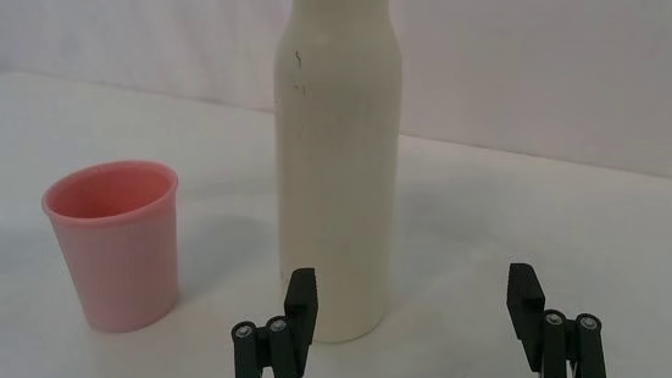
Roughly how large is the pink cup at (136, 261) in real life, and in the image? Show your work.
True size ~ 10.0 cm
Edges: (99, 165), (159, 318)
Size in the image = sqrt((159 - 99)**2 + (318 - 165)**2) = 164 px
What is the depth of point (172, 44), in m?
0.608
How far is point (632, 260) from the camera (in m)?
0.371
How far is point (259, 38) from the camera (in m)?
0.574
